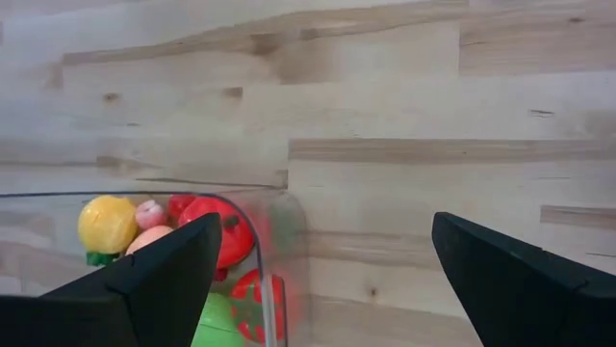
With a gradient filter shading the upper part of the frame, which of the tomato at (238,239) or the green fruit at (217,333) receives heavier shading? Answer: the tomato
If you packed items into a bag while scanning the picture left to right, would the green fruit at (217,333) go in after the yellow fruit at (108,223)? Answer: yes
Which direction, left or right as seen by the camera, moves the yellow fruit at (108,223) horizontally farther from the tomato at (238,239)? Answer: left
